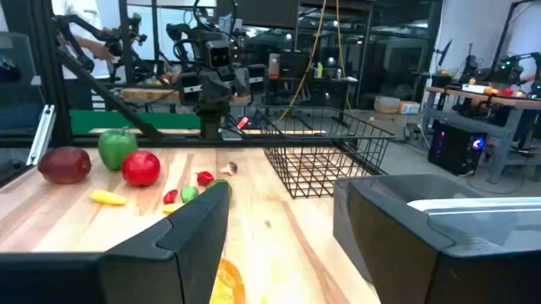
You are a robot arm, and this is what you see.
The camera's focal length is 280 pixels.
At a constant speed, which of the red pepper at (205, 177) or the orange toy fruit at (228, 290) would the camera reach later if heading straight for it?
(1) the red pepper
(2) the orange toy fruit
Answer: (1)
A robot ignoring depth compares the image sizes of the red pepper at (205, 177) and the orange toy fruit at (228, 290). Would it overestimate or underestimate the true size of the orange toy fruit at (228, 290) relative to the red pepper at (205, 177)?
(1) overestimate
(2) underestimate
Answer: (1)
